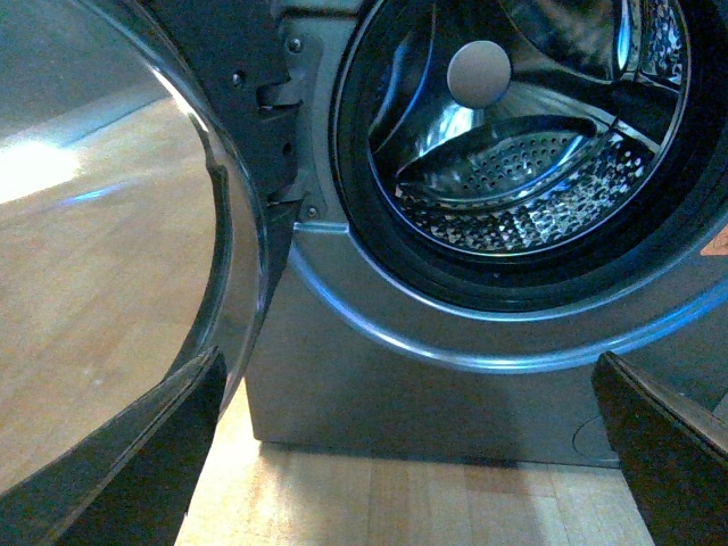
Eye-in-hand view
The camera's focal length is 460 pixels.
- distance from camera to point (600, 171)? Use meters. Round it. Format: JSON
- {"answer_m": 0.70}
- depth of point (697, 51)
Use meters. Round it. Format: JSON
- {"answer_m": 0.39}
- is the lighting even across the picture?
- no, there's a bright glare on the left while the inside of the machine has darker areas.
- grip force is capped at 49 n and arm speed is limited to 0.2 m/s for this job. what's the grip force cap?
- 49 n
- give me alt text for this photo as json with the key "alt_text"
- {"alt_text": "a grey front-loading washing machine with its round door open, seen from a gripper camera"}
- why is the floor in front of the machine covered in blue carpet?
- it isn't blue carpet, the floor looks like light brown wood.
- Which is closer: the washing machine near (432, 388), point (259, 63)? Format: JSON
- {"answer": "point (259, 63)"}
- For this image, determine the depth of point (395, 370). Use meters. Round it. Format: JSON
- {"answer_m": 0.55}
